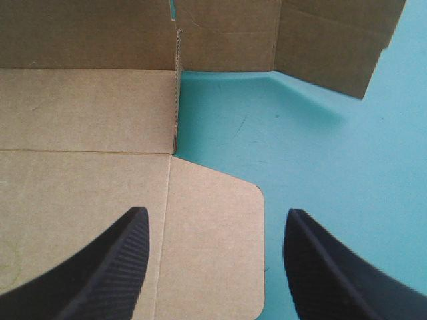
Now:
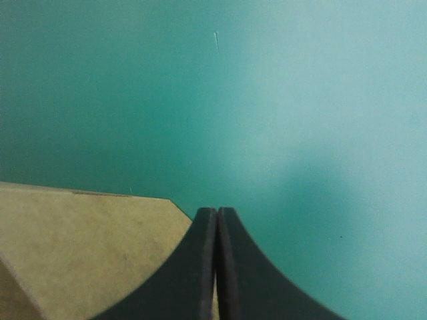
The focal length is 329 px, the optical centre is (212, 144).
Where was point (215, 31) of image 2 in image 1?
out of view
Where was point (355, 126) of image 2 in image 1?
[392, 52]
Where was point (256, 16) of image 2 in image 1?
out of view
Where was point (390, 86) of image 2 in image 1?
[412, 32]
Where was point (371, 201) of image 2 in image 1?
[404, 96]
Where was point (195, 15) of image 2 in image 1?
out of view
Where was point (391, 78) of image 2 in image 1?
[412, 28]
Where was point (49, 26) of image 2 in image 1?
out of view
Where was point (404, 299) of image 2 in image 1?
out of view
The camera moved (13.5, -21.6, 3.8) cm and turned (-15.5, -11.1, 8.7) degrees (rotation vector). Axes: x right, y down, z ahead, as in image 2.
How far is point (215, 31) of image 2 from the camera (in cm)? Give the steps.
In image 1: out of view, so can't triangulate
Depth ≈ 28.7 cm
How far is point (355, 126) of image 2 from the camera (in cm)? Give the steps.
In image 1: (392, 52)
Lens distortion: small
Corrected for the turn = (392, 52) rotated by (15.5, 11.1, -8.7) degrees = (494, -121)
Shift in y = -121 - 126 = -247 px
Pixels from centre = -121 - 144 = -265 px
Depth = (focal length × move down - pixels from centre × move ahead) / shift = (329 × (-21.6) - (-265) × 3.8) / (-247) = (-7106.4 - (-1007)) / (-247) = -6099.4 / (-247) = 24.7 cm
